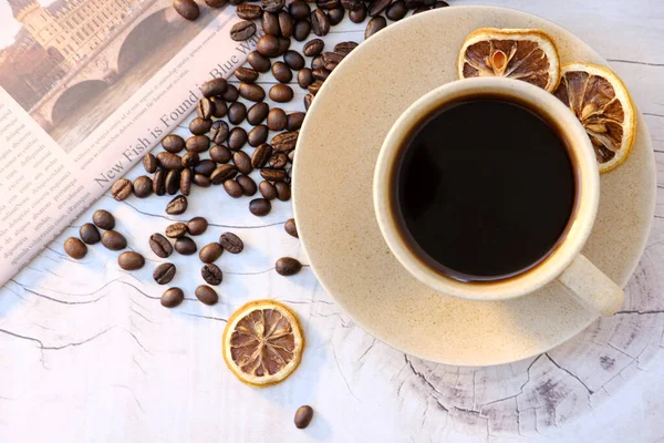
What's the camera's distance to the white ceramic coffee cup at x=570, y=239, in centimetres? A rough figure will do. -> I'd estimate 37 cm.
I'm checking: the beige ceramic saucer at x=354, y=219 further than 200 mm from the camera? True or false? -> True
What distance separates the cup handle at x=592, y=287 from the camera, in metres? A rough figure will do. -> About 0.35 m from the camera.
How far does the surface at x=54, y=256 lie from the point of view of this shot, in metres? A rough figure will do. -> 0.49 m.
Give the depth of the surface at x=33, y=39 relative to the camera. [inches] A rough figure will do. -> 19 in from the camera.
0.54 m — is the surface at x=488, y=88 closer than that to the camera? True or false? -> True
